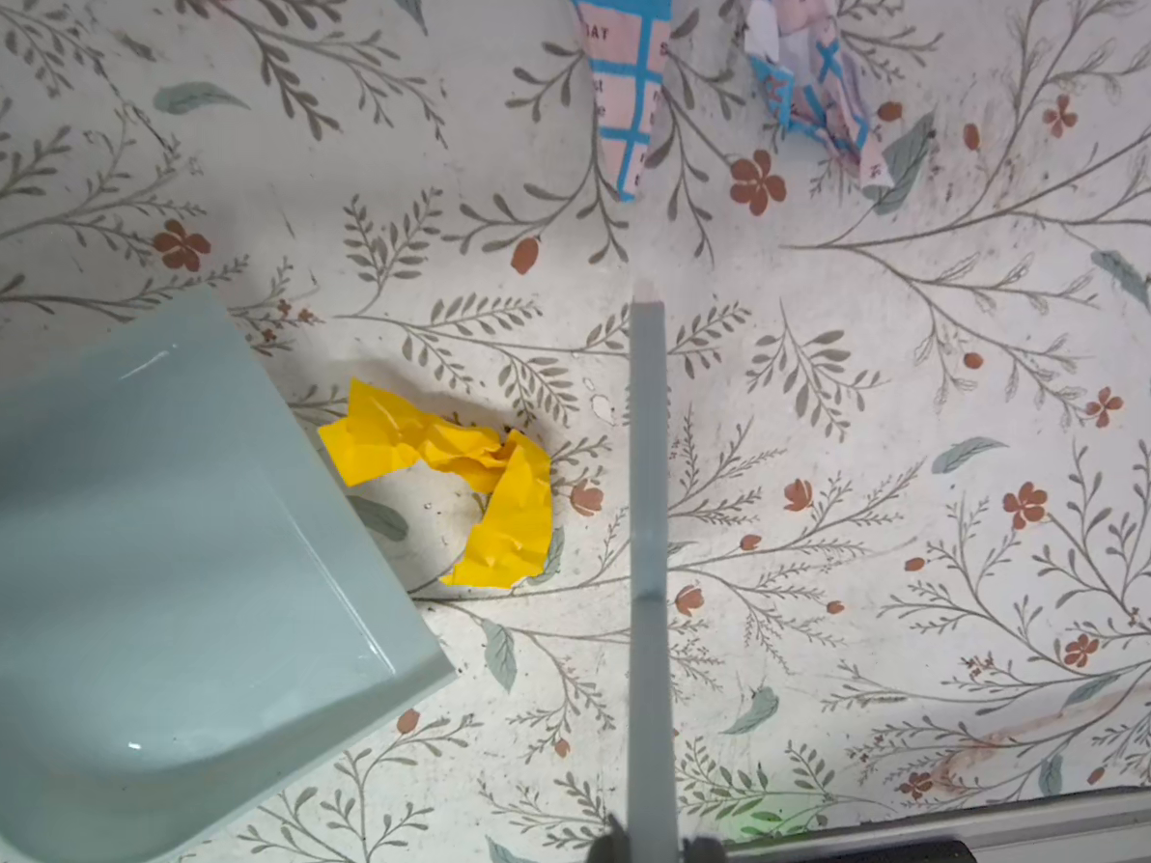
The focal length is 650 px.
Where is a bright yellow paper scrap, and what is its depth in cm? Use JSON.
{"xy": [509, 541], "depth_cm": 23.0}
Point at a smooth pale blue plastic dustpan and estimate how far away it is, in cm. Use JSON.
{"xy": [98, 613], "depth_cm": 20.6}
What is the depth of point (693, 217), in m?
0.216
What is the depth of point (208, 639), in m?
0.216
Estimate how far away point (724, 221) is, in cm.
21.7
